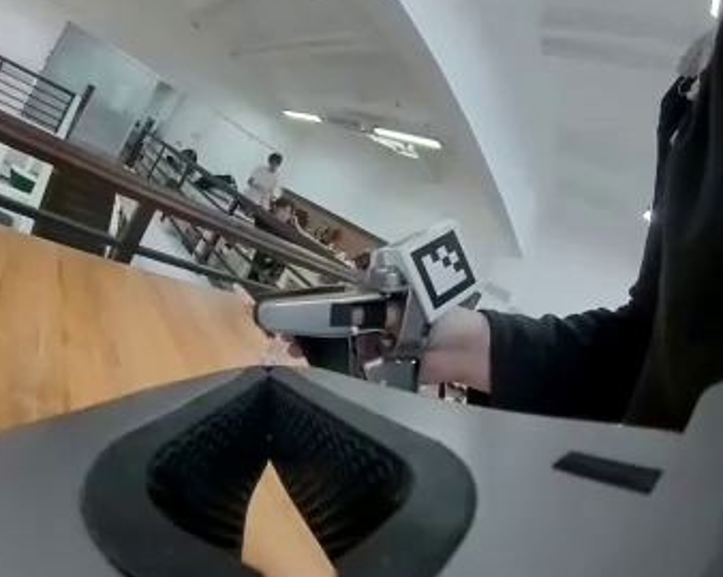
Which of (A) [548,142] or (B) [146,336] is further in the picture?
(A) [548,142]

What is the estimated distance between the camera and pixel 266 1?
2791mm

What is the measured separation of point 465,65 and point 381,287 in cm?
164.8

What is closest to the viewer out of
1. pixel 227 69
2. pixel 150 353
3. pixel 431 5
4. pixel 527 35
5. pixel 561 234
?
pixel 150 353

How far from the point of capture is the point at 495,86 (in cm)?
174.9

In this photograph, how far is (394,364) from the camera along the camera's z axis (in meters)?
0.31

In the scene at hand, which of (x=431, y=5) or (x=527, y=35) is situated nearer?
(x=431, y=5)

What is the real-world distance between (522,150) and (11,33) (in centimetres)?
653.3

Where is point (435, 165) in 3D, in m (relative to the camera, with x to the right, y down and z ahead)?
(1.170, -1.795, 4.748)

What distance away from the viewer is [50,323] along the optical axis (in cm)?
39.7

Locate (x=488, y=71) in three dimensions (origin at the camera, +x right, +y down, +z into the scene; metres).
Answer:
(0.804, -1.188, 1.626)

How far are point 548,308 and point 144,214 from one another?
13.778 ft

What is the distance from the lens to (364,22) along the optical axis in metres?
2.69

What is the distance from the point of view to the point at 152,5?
9.745ft

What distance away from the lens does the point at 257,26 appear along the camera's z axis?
341.2cm

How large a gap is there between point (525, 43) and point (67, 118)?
5.17 meters

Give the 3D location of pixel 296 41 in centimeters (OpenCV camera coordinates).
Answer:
(-70.6, -322.3, 341.9)

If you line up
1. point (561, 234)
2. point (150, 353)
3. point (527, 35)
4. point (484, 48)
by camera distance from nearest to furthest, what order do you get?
point (150, 353) → point (484, 48) → point (527, 35) → point (561, 234)

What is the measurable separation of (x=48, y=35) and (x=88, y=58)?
104.6 centimetres

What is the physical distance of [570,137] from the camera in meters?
2.91

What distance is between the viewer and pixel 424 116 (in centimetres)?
398.6

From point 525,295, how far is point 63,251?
4.36 m

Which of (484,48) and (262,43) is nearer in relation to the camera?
(484,48)
